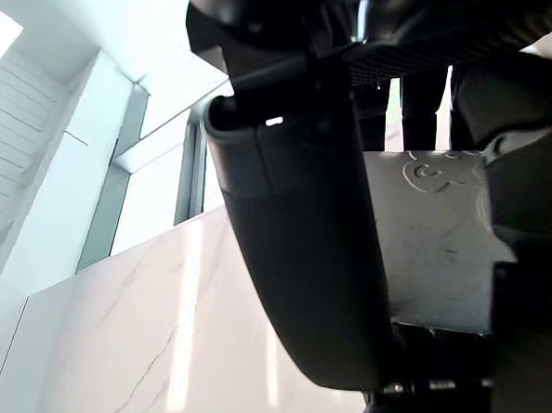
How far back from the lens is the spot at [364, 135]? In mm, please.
From the lens, the spot at [364, 135] is about 118 mm away.
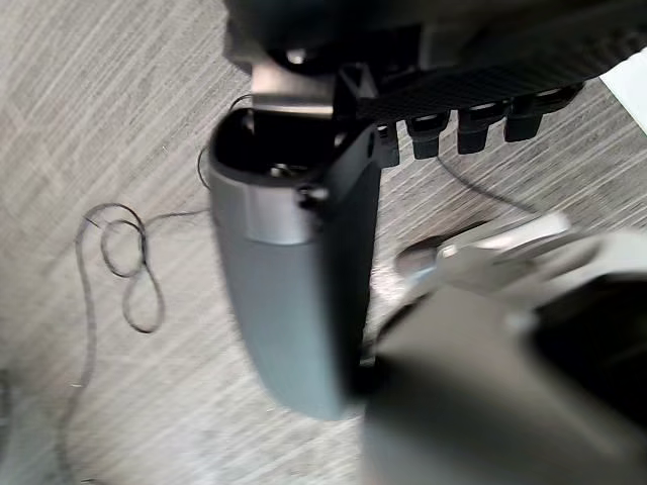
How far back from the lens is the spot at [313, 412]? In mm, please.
From the lens, the spot at [313, 412] is about 63 mm away.
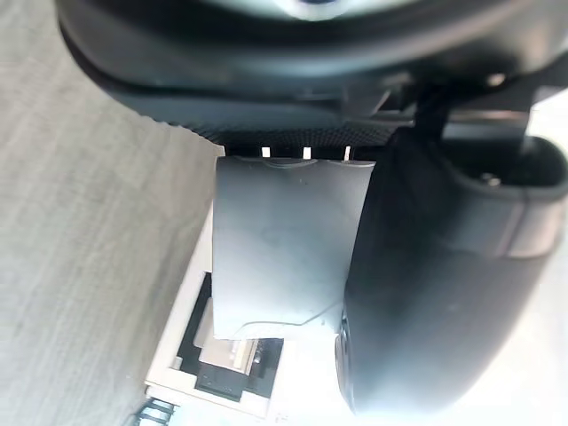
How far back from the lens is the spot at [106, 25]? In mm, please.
From the lens, the spot at [106, 25] is about 42 mm away.
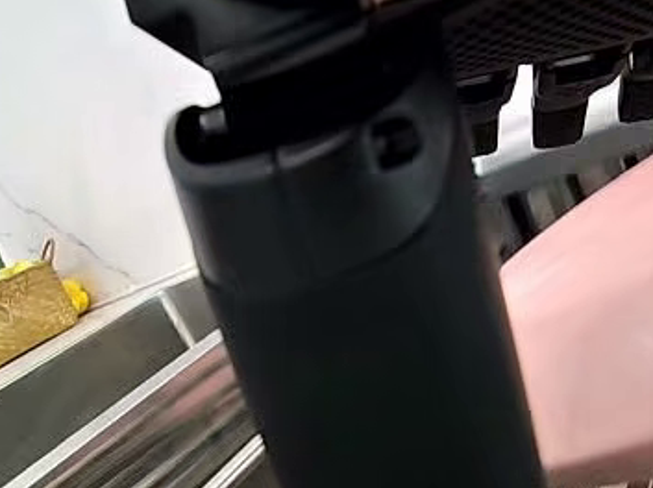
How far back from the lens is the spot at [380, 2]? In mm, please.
From the lens, the spot at [380, 2] is about 48 mm away.
